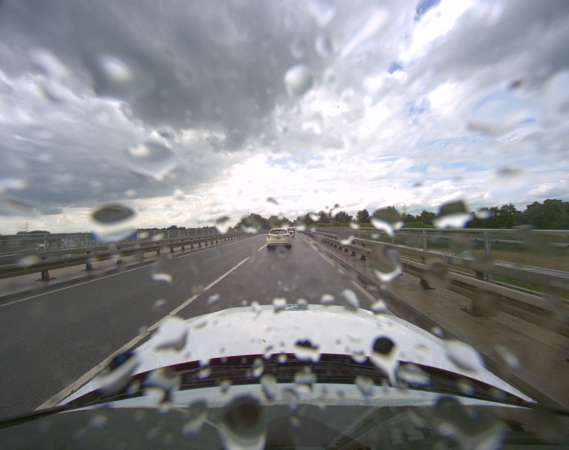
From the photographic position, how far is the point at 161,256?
36.7 ft

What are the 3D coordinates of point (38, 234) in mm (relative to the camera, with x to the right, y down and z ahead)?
(-10357, 437, 8806)

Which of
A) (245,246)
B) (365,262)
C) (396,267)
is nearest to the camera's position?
(396,267)

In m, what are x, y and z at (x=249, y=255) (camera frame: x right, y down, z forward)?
(-2.10, 1.67, 11.38)

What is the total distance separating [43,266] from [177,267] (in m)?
3.50

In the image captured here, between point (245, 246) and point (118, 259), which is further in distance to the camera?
point (245, 246)

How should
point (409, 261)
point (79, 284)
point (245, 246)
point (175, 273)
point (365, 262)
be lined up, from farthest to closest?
point (245, 246) > point (365, 262) > point (175, 273) > point (79, 284) > point (409, 261)

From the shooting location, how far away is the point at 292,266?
8166mm

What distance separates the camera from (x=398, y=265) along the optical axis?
520 cm

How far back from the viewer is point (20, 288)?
5.35m

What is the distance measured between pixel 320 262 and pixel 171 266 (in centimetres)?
596

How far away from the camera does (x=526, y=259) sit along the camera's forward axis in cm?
6448

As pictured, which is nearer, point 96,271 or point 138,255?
point 96,271

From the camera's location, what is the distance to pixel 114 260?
977 centimetres

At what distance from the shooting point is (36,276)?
6677mm

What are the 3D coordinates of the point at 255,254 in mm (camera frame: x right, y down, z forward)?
(-1807, 1677, 11601)

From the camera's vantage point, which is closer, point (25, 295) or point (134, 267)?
point (25, 295)

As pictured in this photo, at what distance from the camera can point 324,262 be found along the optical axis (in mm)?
8647

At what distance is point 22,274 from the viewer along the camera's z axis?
5.47 metres

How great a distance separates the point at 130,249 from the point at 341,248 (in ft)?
34.8

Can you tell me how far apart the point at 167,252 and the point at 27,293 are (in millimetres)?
7695

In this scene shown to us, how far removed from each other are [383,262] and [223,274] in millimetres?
4895

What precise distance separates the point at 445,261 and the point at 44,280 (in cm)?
1018
